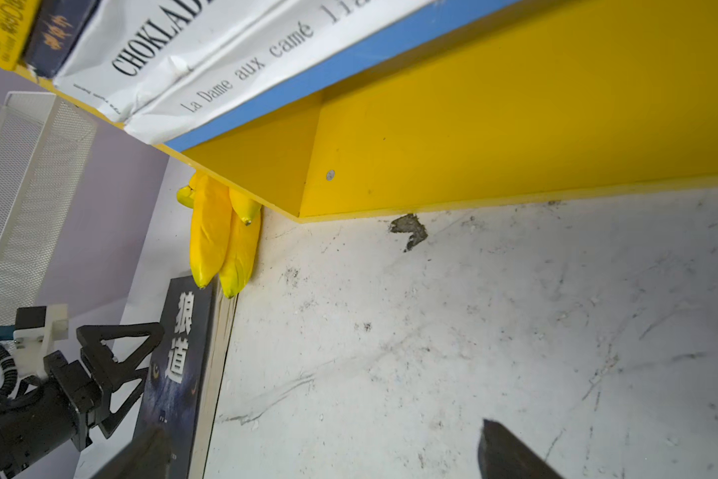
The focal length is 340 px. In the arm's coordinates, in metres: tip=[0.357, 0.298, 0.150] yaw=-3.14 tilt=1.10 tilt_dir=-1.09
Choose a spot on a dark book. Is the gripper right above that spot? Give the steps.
Dark book: pixel (63, 17)
Going straight down, the gripper lands at: (481, 437)
Offset right in the image ~ -0.059 m
Offset up in the image ~ 0.138 m
Image right, in the arm's axes = (cos(yaw), sin(yaw)) = (cos(-3.14), sin(-3.14)) = (-1.000, -0.002)
Image up, in the arm's axes = (-sin(yaw), cos(yaw)) = (0.002, -1.000)
Move = offset right * image right + offset up * image up = -0.059 * (-1.000, -0.002) + 0.138 * (0.002, -1.000) = (0.059, -0.138) m
Target = tip + move = (0.357, 0.298) + (0.059, -0.138) = (0.416, 0.160) m
Length of the move = sqrt(0.059**2 + (-0.138)**2) = 0.150 m
Lined up (within 0.02 m)? 0.150 >= 0.02, so no
